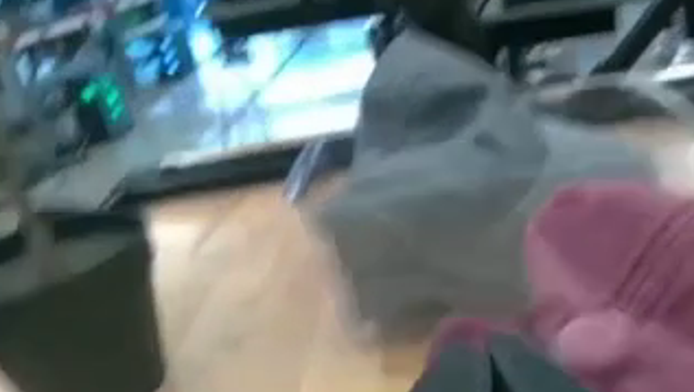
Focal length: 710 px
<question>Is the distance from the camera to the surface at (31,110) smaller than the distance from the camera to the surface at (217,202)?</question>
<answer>No</answer>
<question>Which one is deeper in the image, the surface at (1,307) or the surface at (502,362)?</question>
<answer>The surface at (1,307)</answer>
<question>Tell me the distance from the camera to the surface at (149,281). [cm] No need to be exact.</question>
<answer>43 cm</answer>
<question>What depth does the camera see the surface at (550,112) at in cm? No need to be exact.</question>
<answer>49 cm</answer>
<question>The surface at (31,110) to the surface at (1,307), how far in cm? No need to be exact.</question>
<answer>494 cm</answer>
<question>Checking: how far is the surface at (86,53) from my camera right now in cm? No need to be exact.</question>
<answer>484 cm</answer>
